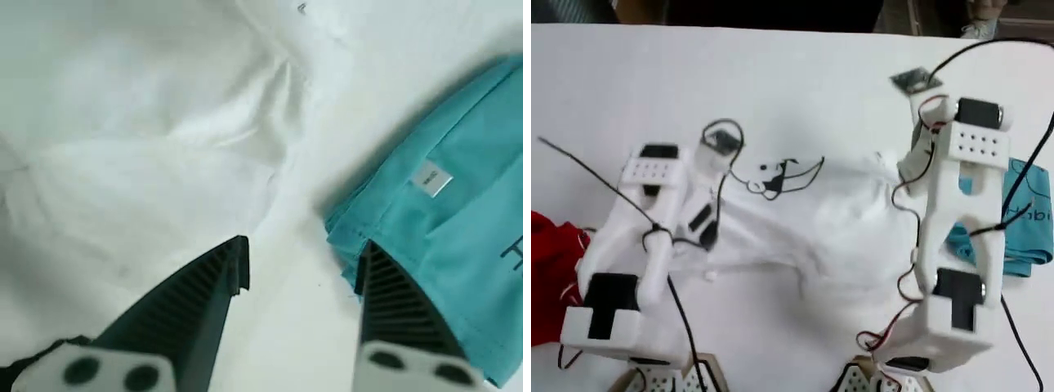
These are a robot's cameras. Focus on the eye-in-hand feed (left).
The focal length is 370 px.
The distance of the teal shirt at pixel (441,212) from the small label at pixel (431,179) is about 2 centimetres.
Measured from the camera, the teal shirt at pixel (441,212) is 19 centimetres away.
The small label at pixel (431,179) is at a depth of 19 centimetres.
